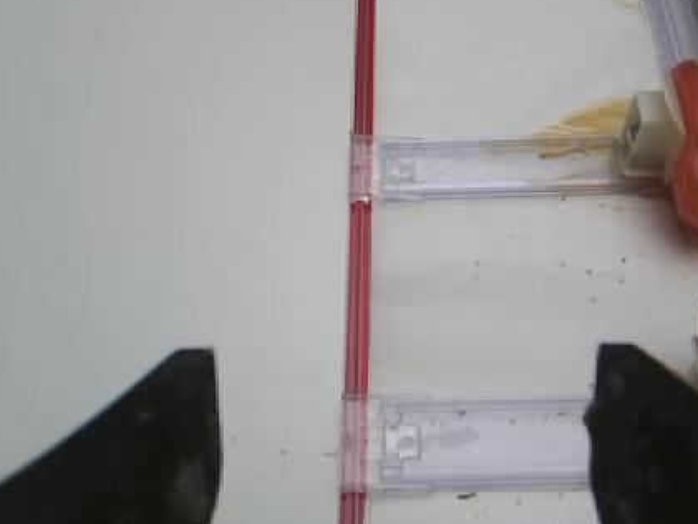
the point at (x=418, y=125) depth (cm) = 41.4
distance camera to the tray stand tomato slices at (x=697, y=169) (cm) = 33.8
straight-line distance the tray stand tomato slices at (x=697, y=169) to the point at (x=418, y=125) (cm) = 14.0
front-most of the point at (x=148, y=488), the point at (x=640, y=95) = point at (x=148, y=488)
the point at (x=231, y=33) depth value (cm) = 45.4
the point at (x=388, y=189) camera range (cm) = 39.2
